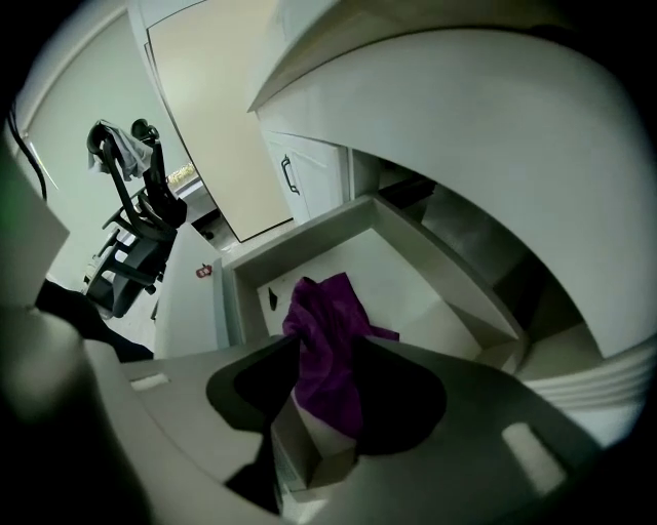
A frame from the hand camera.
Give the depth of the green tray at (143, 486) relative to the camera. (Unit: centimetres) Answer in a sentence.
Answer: I don't see a green tray.
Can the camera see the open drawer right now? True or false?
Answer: True.
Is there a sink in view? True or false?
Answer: False.
